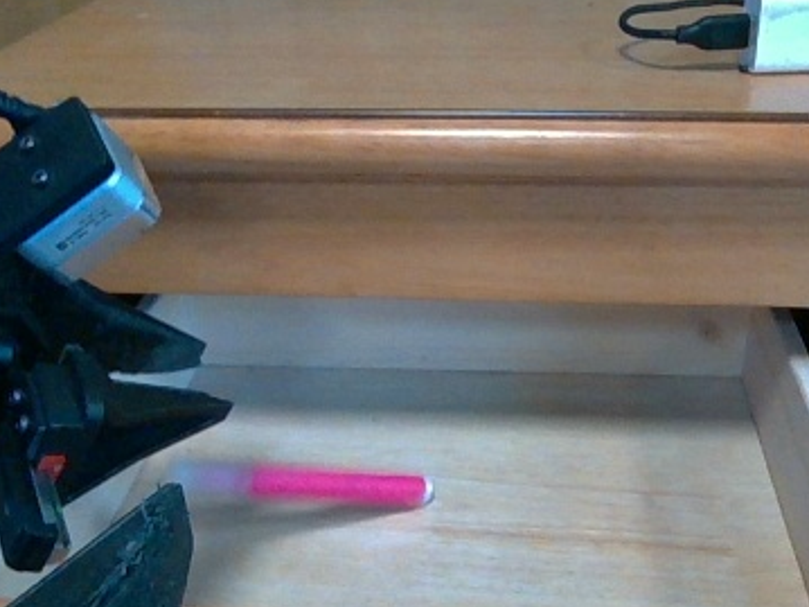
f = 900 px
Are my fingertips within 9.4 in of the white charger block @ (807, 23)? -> Nope.
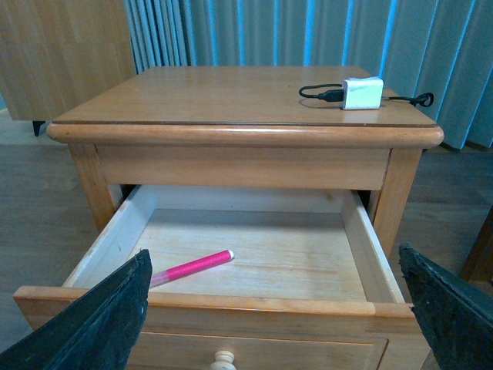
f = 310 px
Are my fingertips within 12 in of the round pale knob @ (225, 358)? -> Yep.
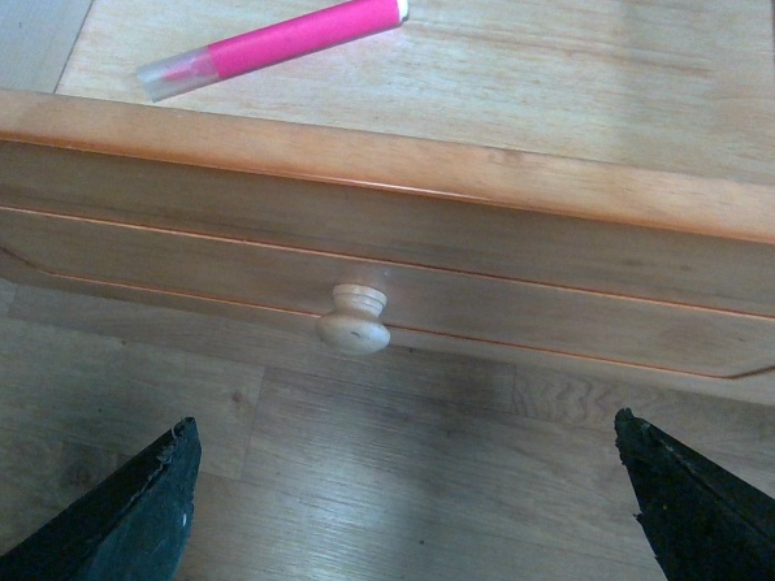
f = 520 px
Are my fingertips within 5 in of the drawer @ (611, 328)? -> Yep.
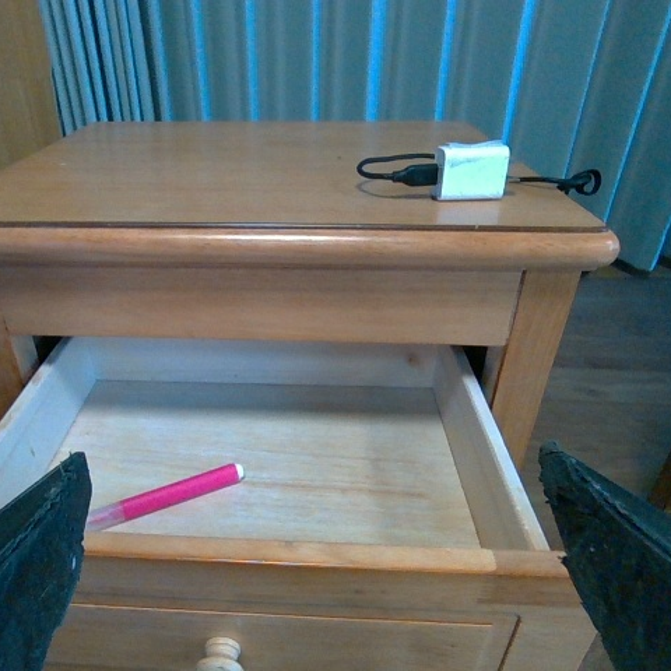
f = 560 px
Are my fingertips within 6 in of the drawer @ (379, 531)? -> Nope.
